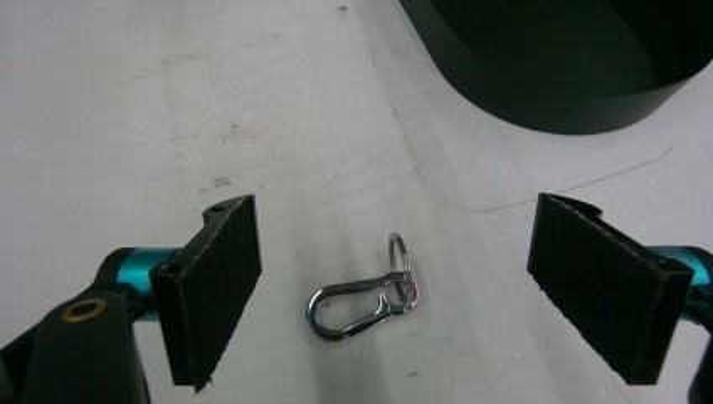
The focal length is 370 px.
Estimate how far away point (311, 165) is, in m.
0.19
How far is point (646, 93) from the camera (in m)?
0.17
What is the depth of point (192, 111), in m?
0.21
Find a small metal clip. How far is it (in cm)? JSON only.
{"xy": [399, 278], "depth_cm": 15.9}
